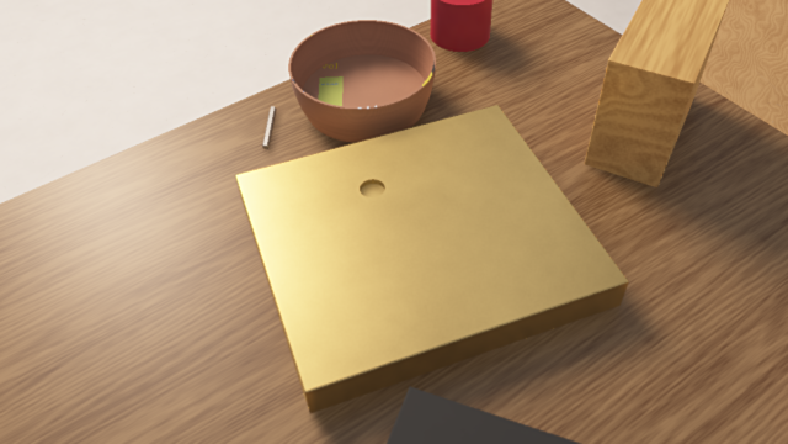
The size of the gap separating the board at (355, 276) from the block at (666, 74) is 3.3 cm.
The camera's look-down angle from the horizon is 48 degrees.
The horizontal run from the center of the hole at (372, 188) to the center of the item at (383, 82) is 9.3 cm.
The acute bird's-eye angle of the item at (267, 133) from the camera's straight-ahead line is 3 degrees.
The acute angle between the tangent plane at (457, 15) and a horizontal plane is 90 degrees.
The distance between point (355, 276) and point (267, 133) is 13.1 cm.
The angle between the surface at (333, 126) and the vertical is 13 degrees.
